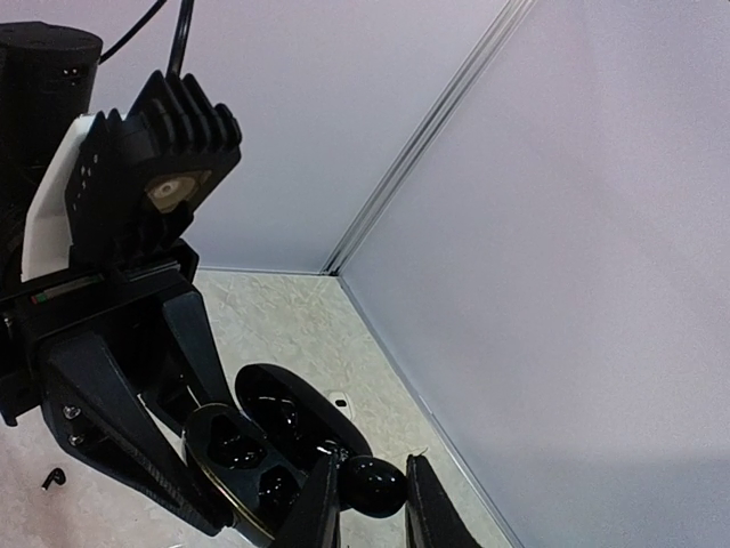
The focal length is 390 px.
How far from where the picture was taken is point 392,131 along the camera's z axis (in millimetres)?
733

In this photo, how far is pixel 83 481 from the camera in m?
0.30

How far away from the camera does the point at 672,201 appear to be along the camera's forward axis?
44.5 centimetres

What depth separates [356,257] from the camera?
35.24 inches

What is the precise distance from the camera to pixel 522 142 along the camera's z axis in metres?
0.62

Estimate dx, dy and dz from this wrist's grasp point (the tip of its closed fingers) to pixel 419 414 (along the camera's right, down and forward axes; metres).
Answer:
(0.097, 0.212, 0.594)

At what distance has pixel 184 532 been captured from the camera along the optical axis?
32.6cm

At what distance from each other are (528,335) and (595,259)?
168 millimetres

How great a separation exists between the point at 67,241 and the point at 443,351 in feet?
2.25

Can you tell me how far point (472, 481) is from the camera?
0.63m

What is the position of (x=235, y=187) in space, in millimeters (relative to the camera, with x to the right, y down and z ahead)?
(-226, -147, 638)

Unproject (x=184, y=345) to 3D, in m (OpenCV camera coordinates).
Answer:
(-0.064, 0.025, 0.124)

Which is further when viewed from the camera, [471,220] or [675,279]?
[471,220]

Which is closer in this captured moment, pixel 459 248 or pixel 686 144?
pixel 686 144

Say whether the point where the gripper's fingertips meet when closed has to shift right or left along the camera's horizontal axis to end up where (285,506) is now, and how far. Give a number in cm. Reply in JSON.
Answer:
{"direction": "left", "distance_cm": 2.3}

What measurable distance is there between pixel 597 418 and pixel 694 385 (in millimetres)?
165

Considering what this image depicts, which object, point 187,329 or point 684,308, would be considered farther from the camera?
point 684,308

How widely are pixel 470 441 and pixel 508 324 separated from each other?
0.23m

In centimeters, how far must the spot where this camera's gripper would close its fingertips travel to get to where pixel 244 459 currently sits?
3.6

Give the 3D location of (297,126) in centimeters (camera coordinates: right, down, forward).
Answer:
(-11.6, -24.6, 61.5)

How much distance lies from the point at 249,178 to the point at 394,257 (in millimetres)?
343

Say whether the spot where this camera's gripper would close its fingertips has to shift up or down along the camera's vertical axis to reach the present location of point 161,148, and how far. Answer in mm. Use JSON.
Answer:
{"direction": "up", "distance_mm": 78}

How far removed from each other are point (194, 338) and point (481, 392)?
24.55 inches

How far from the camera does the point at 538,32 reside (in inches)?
23.20

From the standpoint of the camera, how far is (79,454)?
107 mm

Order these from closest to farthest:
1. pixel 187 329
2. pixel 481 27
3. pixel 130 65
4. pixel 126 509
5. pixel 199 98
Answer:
pixel 199 98, pixel 187 329, pixel 126 509, pixel 130 65, pixel 481 27

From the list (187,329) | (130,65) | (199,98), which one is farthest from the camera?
(130,65)
